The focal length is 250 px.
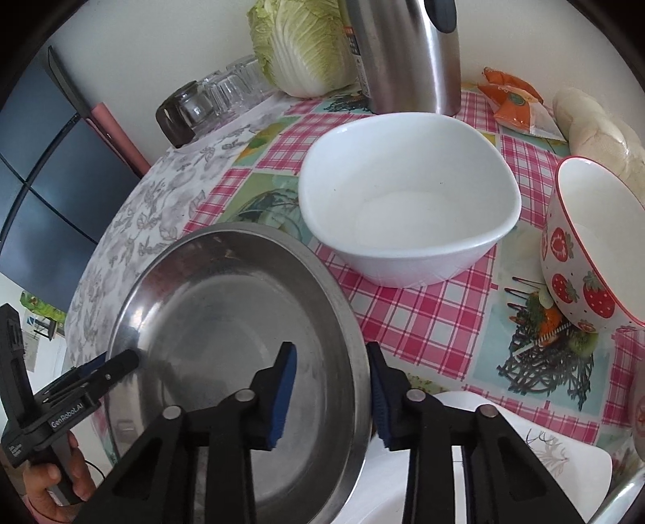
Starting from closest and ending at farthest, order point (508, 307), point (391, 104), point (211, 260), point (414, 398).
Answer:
point (414, 398), point (508, 307), point (211, 260), point (391, 104)

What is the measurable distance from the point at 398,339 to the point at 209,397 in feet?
0.441

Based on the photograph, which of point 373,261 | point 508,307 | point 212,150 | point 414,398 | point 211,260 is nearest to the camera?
point 414,398

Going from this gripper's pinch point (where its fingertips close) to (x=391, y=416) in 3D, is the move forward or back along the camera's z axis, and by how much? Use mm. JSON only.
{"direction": "back", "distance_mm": 57}

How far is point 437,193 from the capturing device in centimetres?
15.8

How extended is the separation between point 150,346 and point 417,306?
22.3 cm

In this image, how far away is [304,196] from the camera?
0.368 ft

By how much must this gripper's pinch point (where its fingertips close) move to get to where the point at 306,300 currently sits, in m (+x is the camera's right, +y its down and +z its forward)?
(-0.014, -0.027, 0.017)

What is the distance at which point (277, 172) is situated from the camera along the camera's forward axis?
231 mm

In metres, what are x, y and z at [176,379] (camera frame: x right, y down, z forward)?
(-0.122, 0.077, 0.163)

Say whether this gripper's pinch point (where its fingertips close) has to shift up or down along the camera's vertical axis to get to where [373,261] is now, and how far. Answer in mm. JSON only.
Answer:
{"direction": "up", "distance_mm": 46}

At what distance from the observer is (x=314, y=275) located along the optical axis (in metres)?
0.126

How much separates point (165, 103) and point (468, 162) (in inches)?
18.87

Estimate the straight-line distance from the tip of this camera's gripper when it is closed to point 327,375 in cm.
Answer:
1.4

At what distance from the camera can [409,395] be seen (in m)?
0.078

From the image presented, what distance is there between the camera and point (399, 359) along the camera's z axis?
129 millimetres

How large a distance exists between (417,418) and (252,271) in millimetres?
145

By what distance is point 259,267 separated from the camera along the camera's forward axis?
17.0cm

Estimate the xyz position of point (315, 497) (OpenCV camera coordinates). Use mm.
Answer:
(-6, 104, 88)

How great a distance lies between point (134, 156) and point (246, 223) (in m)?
1.464

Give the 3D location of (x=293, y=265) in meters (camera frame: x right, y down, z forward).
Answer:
(-0.019, -0.011, 0.142)

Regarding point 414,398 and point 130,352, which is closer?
point 414,398

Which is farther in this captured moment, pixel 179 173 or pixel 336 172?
pixel 179 173

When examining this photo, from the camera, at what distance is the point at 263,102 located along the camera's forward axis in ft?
1.064

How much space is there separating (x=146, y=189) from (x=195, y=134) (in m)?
0.141

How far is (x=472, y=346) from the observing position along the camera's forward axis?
0.119 metres

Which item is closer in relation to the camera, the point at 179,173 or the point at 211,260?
the point at 211,260
